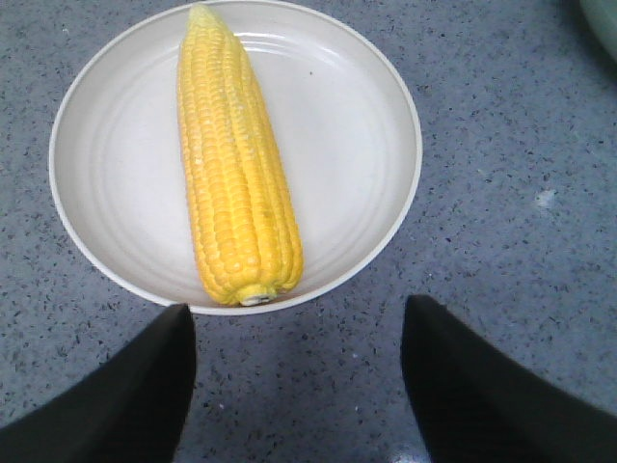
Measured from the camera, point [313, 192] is 264 mm away.
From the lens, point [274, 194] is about 218 mm away.
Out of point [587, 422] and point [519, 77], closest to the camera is point [587, 422].
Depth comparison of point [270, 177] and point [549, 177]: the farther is point [549, 177].
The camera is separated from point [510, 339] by 237 mm.
